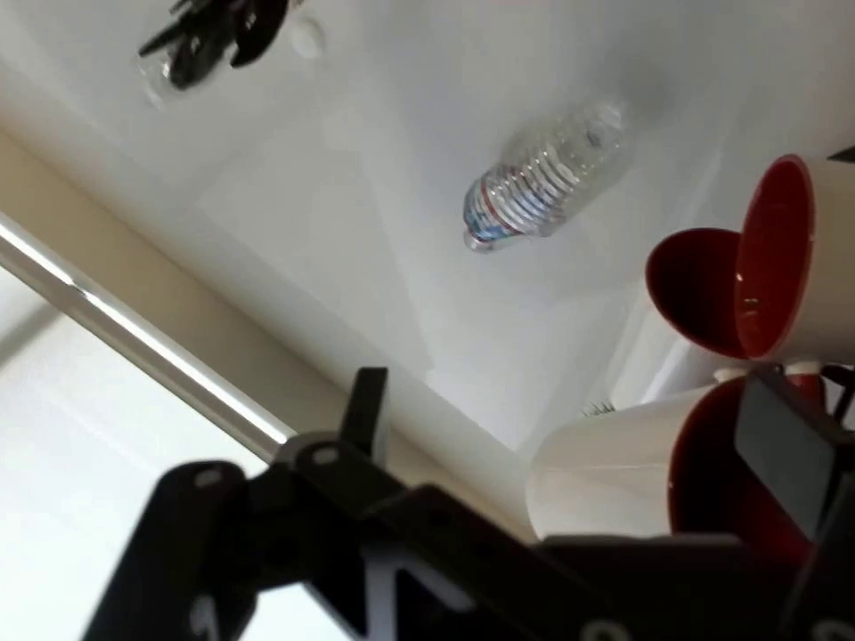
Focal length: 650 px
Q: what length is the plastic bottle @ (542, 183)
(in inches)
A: Physically, the plastic bottle @ (542, 183) is about 6.5in in length.
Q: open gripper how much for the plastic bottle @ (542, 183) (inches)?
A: The true width of the plastic bottle @ (542, 183) is 2.5in.
